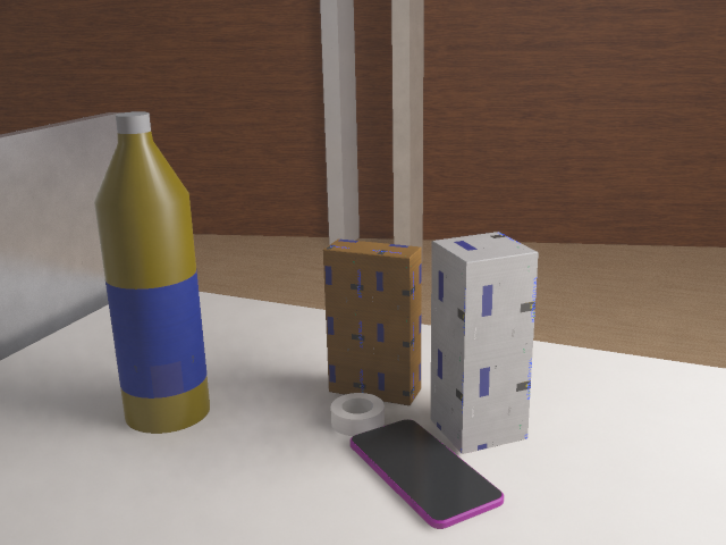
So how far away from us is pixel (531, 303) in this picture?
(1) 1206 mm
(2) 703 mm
(2)
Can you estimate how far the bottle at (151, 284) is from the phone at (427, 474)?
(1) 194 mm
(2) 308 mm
(2)
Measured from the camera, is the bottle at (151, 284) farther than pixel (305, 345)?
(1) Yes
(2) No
(2)
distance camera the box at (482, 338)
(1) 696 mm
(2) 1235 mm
(1)
